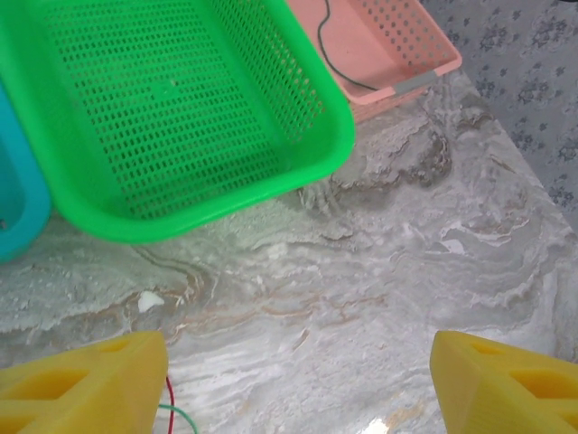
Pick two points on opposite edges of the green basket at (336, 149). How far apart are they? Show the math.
Real span ≈ 26.8 cm
Opposite edges: (20, 121), (353, 121)
Span in the image = 353 - 20 = 333 px
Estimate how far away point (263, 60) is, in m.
0.404
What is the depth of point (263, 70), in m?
0.410
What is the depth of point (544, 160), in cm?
60.2
